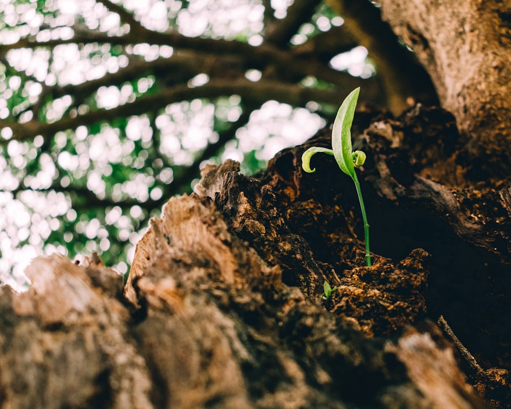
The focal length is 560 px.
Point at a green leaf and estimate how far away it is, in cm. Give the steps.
Position in the image: (345, 134)
Endpoints: (343, 171), (353, 90)
Span in pixels = sqrt((353 - 343)^2 + (171 - 90)^2) = 82 px
Real span: about 4.5 cm
Depth = focal length * real span / span in pixels = 560 * 4.5 / 82 = 30.7 cm
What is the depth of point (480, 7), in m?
0.421
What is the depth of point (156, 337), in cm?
23.7
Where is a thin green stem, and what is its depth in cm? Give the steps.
Position in the image: (364, 219)
Endpoints: (354, 172), (370, 265)
Span in pixels = sqrt((370 - 354)^2 + (265 - 172)^2) = 94 px
Real span: about 5.4 cm
Depth = focal length * real span / span in pixels = 560 * 5.4 / 94 = 32.2 cm
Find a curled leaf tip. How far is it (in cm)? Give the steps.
Position in the image: (309, 155)
Endpoints: (301, 166), (327, 148)
Span in pixels = sqrt((327 - 301)^2 + (166 - 148)^2) = 32 px
Real span: about 1.8 cm
Depth = focal length * real span / span in pixels = 560 * 1.8 / 32 = 31.5 cm
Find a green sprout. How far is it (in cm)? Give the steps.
Position in the image: (344, 154)
Endpoints: (346, 97), (367, 265)
Span in pixels = sqrt((367 - 346)^2 + (265 - 97)^2) = 169 px
Real span: about 9.4 cm
Depth = focal length * real span / span in pixels = 560 * 9.4 / 169 = 31.1 cm
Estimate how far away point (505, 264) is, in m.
0.330
